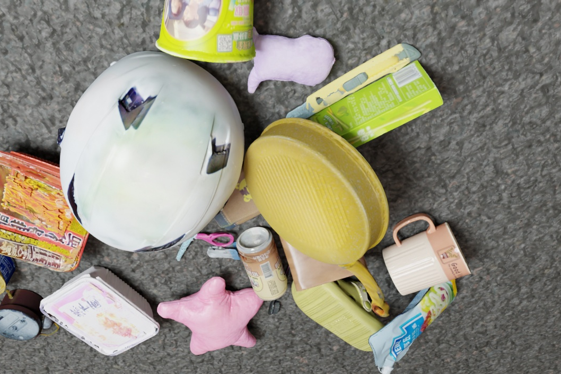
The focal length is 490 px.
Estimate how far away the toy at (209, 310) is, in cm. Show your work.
Opposite edges: (157, 306), (261, 305)
Physical span ~ 18.0 cm
Span in the image = sqrt((261 - 157)**2 + (306 - 305)**2) = 104 px
Distance from the camera = focal length * physical span / span in the image = 490 * 18.0 / 104 = 84.8 cm
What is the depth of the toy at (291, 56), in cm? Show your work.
Opposite edges: (253, 60), (335, 60)
Physical span ~ 9.9 cm
Span in the image = 335 - 253 = 82 px
Distance from the camera = focal length * physical span / span in the image = 490 * 9.9 / 82 = 59.2 cm
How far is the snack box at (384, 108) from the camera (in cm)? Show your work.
Opposite edges: (332, 131), (432, 80)
Physical span ~ 13.8 cm
Span in the image = sqrt((432 - 332)**2 + (131 - 80)**2) = 112 px
Distance from the camera = focal length * physical span / span in the image = 490 * 13.8 / 112 = 60.4 cm
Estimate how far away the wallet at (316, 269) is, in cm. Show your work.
Opposite edges: (279, 238), (353, 275)
Physical span ~ 12.6 cm
Span in the image = sqrt((353 - 279)**2 + (275 - 238)**2) = 83 px
Distance from the camera = focal length * physical span / span in the image = 490 * 12.6 / 83 = 74.4 cm
